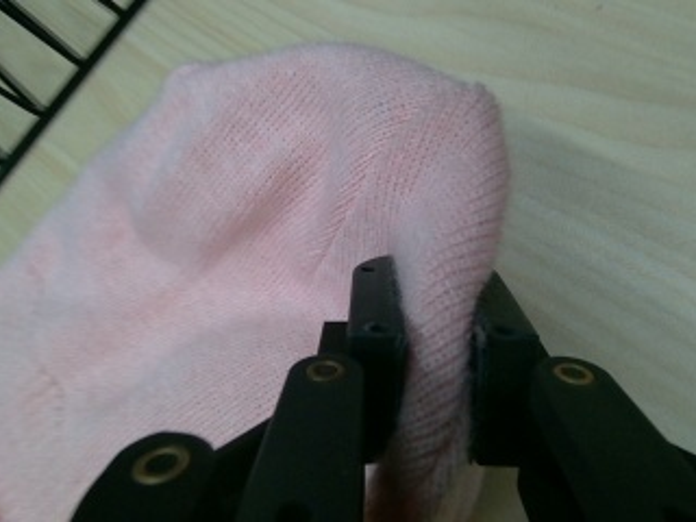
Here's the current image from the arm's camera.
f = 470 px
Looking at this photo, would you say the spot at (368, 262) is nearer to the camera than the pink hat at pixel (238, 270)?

yes

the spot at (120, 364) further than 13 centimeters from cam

yes

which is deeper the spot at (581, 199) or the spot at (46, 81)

the spot at (46, 81)

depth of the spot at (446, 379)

8.0 centimeters

